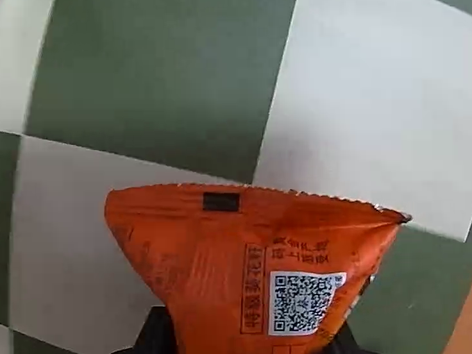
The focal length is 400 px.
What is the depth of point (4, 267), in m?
0.14
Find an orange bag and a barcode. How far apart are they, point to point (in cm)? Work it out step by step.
Orange bag: at (256, 274), depth ≈ 9.2 cm
Barcode: at (299, 297), depth ≈ 9.2 cm
Difference in the image plane ≈ 1.2 cm
Depth difference = 9.2 − 9.2 = 0.0 cm
Straight-line distance = √(difference in the image plane² + depth difference²) = √(1.2² + 0.0²) = 1.2 cm
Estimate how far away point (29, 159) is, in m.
0.13
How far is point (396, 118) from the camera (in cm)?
12.5
